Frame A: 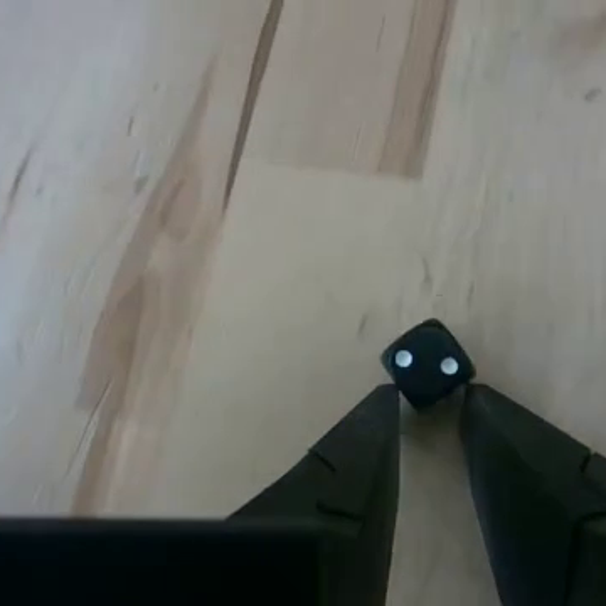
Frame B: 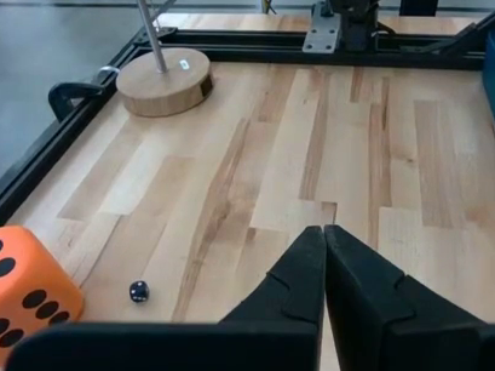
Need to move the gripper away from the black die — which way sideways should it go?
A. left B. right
B
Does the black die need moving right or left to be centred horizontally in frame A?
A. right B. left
B
